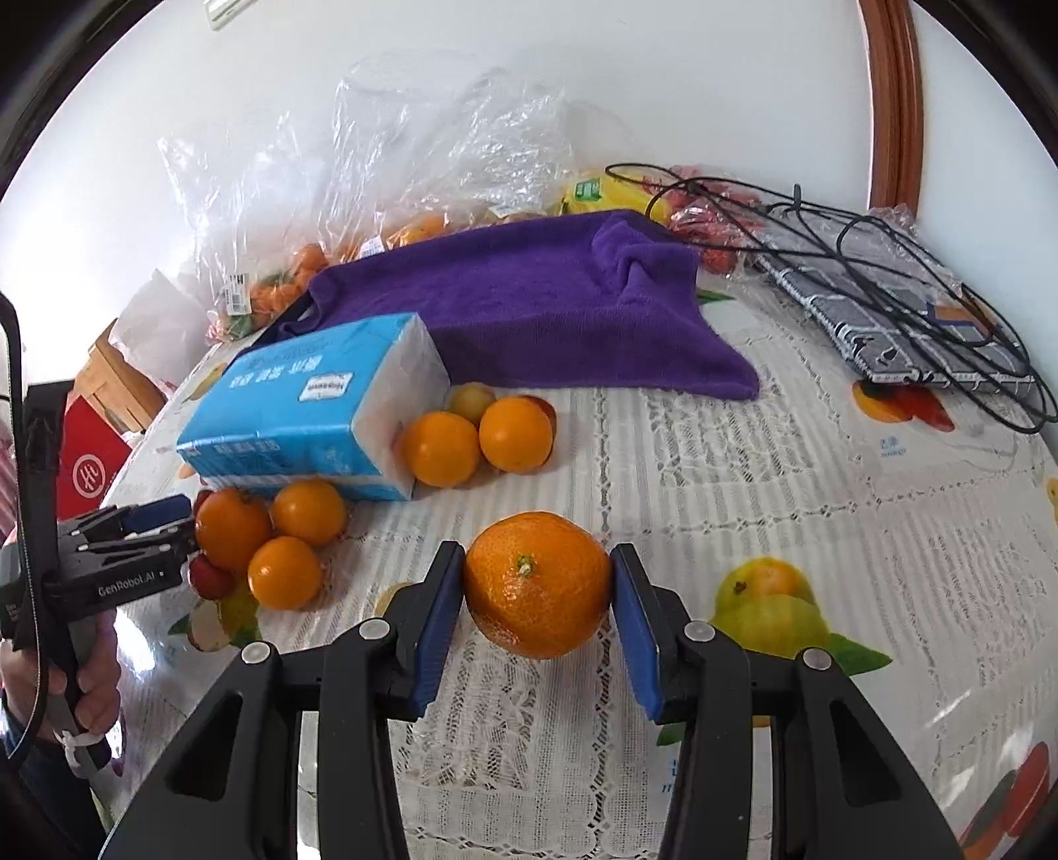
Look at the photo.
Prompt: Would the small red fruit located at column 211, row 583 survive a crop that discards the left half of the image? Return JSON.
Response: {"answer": "no"}

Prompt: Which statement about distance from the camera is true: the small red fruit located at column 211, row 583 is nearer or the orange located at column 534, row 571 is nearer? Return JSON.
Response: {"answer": "the orange is nearer"}

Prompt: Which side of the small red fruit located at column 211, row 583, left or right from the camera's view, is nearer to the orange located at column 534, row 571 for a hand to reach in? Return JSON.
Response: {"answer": "right"}

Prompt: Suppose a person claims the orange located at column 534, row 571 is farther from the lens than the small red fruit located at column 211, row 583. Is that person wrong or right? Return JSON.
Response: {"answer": "wrong"}

